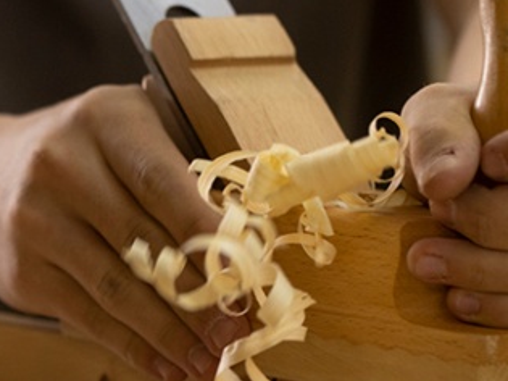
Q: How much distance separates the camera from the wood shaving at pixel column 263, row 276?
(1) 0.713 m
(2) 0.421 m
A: (1)
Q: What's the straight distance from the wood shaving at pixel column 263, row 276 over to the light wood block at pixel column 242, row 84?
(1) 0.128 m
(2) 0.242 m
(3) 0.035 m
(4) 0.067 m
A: (1)
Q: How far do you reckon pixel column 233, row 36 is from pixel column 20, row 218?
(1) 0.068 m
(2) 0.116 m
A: (2)
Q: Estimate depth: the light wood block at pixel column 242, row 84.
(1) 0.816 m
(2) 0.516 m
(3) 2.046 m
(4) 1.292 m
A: (1)
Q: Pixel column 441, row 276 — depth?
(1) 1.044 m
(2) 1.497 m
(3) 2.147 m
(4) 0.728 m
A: (4)
